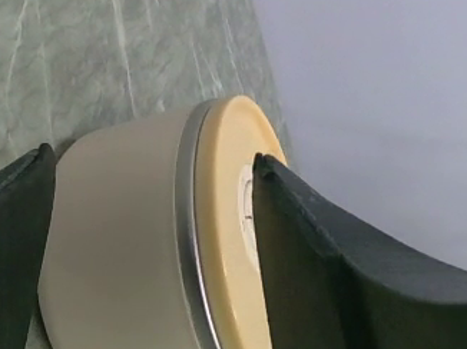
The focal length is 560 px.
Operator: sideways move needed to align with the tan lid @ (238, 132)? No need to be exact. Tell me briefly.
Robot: My estimate is 1 inch right.
